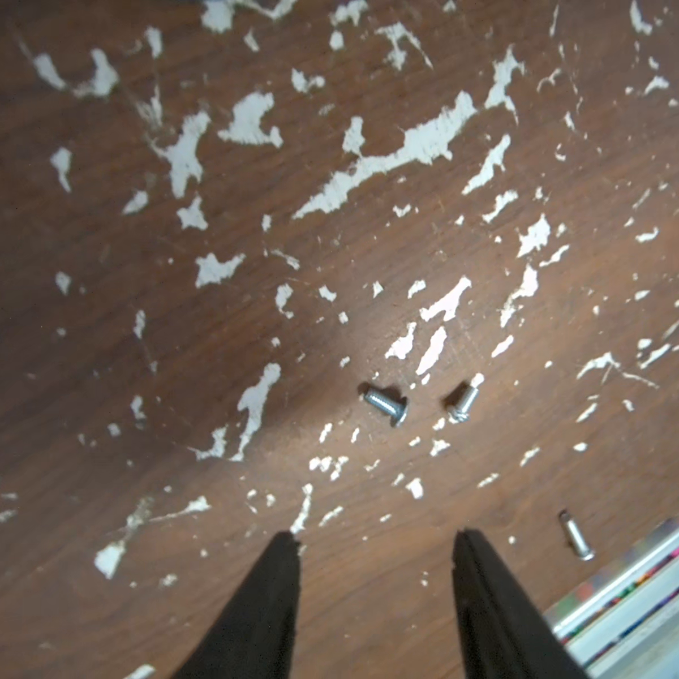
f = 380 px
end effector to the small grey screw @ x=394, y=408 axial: 49 mm
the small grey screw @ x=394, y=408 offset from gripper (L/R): 8 mm right
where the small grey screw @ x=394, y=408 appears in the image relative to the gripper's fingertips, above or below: above
